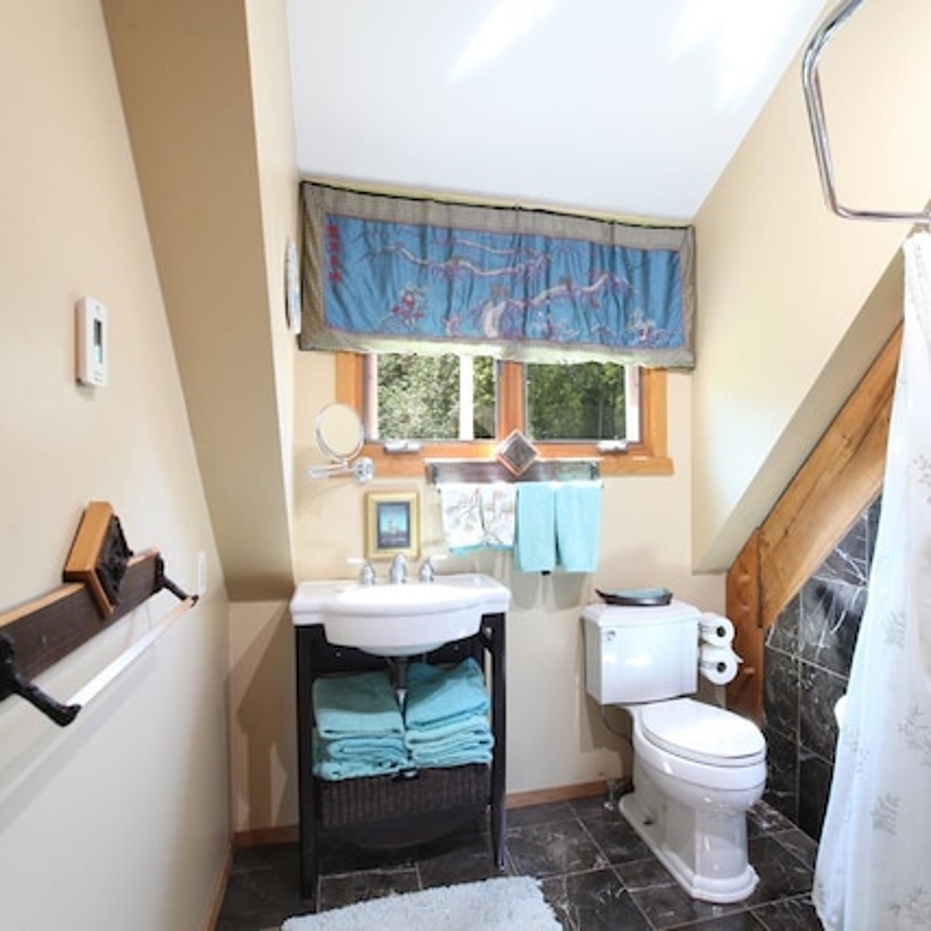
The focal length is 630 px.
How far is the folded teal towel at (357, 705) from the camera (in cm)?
202.5
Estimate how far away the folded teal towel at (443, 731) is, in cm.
203.1
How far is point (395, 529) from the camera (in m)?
2.342
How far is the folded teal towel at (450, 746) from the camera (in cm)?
203.7
